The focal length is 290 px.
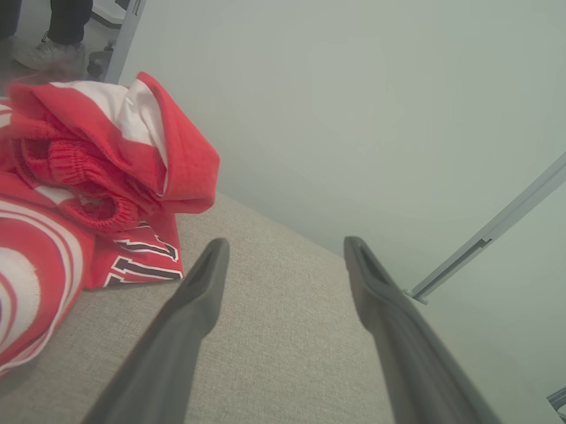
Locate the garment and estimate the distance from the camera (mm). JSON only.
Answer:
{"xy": [32, 195], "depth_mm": 180}

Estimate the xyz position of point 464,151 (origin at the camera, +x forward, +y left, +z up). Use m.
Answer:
(0.642, -0.410, 0.138)

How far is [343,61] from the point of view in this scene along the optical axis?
0.56 m

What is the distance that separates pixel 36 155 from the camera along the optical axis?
0.593ft

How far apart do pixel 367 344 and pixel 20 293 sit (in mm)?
304

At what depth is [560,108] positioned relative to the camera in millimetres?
579

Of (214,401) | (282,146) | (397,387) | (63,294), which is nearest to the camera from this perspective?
(397,387)

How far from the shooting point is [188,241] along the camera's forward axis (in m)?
0.30

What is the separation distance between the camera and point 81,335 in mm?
180

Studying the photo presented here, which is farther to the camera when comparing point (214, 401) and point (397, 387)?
point (214, 401)

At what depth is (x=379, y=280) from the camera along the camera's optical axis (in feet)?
0.27

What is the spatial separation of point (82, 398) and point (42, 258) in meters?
0.08

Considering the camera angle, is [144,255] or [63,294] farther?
[144,255]

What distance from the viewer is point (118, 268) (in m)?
0.21

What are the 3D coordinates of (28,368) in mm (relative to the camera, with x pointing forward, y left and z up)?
(155, 138, -85)

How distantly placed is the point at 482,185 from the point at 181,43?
0.74 meters

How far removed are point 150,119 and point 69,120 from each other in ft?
0.15

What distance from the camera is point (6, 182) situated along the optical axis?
0.573 feet
